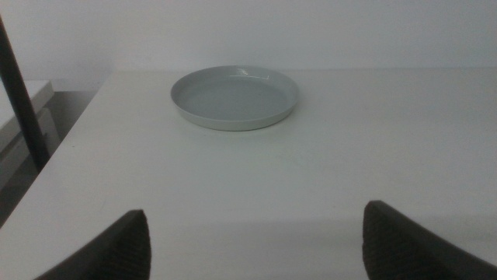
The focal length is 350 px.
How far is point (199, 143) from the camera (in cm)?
42.1
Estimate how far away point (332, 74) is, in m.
0.610
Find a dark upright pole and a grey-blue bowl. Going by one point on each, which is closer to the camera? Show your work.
Dark upright pole: at (19, 102), depth ~ 37.2 cm
Grey-blue bowl: at (234, 96), depth ~ 52.9 cm
Compare the depths: 37.2 < 52.9
Answer: dark upright pole
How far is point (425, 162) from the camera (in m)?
0.388
